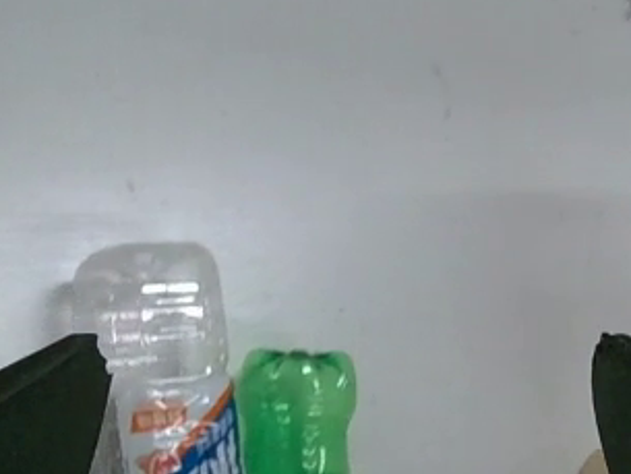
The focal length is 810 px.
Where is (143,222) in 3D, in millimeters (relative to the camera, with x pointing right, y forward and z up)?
(-93, 453, 8)

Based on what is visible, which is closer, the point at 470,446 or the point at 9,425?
the point at 9,425

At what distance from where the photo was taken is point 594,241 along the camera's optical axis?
0.631m

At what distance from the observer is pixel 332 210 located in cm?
51.6

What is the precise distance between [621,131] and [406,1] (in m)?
0.232

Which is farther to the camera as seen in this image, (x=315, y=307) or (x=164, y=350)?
(x=315, y=307)

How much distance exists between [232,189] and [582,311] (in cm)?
28.9

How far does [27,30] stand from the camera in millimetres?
454

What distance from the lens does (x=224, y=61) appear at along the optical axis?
51.1cm

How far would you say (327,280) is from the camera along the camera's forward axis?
19.70 inches

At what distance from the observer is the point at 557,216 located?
0.618m

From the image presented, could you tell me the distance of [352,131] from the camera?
0.543 m

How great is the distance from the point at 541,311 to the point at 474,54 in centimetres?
20.4

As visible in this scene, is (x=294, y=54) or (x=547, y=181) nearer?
(x=294, y=54)

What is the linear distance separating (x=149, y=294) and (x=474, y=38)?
1.190 ft

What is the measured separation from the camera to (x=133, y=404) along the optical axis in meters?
0.363

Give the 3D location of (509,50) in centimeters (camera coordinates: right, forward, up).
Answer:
(15.7, 64.5, 15.0)
